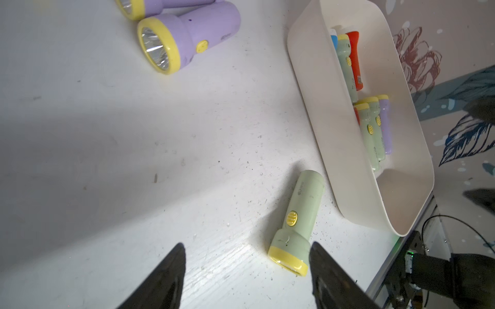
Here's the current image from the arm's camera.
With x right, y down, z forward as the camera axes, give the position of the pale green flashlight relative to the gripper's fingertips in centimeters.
(6.4, 2.8, 11.6)
